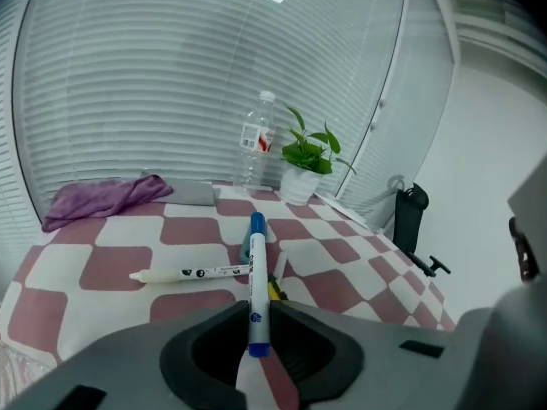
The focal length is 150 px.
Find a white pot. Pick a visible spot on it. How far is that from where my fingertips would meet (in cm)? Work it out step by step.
Where the fingertips would meet: at (267, 297), depth ≈ 11.0 cm
White pot: at (300, 182), depth ≈ 34.4 cm
Forward = object depth - fingertip depth = 34.4 - 11.0 = 23.4 cm
Right of the fingertips ≈ 9.5 cm
Down from the fingertips ≈ -16.1 cm
Straight-line distance = sqrt(forward^2 + right^2 + down^2) = sqrt(23.4^2 + 9.5^2 + (-16.1)^2) = 30.0 cm
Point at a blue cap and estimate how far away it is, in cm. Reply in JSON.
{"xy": [258, 349], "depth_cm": 9.2}
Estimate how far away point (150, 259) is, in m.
0.158
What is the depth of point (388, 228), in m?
1.284
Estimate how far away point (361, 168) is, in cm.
61.2
